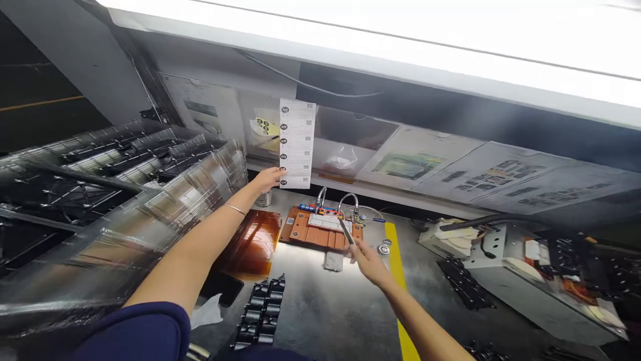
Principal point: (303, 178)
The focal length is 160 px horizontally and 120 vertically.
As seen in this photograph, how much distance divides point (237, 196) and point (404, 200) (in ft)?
2.27

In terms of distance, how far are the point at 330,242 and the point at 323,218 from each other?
11.3 centimetres

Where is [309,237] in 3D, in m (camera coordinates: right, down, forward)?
(0.023, 0.284, 0.571)

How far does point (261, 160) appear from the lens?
0.66m

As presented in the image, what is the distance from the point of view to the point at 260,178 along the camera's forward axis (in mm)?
419

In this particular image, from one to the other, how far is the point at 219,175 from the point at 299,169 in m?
0.21

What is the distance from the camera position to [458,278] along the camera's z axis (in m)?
0.60

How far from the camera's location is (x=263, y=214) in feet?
2.33

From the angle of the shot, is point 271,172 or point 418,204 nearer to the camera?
point 271,172

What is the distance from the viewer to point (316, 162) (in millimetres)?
584

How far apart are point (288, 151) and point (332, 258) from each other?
20.60 inches

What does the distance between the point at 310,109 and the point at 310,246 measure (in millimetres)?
610

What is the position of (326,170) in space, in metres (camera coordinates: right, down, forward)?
(0.088, -0.038, 0.600)

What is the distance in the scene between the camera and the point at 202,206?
0.38 metres

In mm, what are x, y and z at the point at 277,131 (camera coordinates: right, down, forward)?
(-80, -187, 475)

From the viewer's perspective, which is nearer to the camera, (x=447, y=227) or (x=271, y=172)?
(x=271, y=172)

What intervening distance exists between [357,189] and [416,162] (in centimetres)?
26.2

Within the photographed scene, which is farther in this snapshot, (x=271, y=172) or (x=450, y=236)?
(x=450, y=236)

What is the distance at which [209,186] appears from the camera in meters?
0.38

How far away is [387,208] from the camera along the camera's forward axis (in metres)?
0.82

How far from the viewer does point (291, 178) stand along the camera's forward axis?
1.540ft
